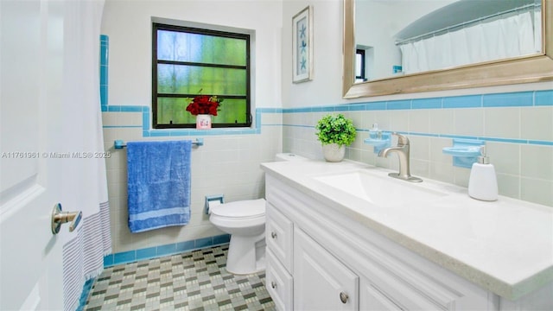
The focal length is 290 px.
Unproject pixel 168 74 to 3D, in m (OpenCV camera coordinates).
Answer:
(-0.88, -0.66, 2.36)

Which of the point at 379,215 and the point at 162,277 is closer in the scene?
the point at 379,215

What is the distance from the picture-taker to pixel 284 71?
8.18ft

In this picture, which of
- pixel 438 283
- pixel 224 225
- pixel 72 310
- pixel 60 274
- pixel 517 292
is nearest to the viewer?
pixel 517 292

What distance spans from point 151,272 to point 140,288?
18 centimetres

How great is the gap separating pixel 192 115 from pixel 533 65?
7.13ft

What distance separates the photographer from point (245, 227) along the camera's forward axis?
1907mm

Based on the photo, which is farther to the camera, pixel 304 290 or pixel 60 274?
pixel 304 290

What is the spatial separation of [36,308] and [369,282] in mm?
756

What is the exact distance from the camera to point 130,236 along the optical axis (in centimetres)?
218

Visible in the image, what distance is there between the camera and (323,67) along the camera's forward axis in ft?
6.28

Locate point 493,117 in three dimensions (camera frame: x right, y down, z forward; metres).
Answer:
(0.73, -0.13, 0.96)

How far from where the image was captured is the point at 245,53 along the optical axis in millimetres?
2584

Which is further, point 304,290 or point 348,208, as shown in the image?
point 304,290

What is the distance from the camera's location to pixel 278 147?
259 cm

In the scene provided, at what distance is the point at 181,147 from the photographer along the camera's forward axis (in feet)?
7.23

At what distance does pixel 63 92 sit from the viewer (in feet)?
3.62

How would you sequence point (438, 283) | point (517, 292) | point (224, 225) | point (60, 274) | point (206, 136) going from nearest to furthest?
point (517, 292) → point (438, 283) → point (60, 274) → point (224, 225) → point (206, 136)

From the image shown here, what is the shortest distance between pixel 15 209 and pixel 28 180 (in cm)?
9

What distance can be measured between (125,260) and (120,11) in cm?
182

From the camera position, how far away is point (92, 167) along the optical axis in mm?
1536

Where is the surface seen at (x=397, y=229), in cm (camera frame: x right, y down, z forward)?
(28, 17, 66)

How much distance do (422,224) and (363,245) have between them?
7.1 inches
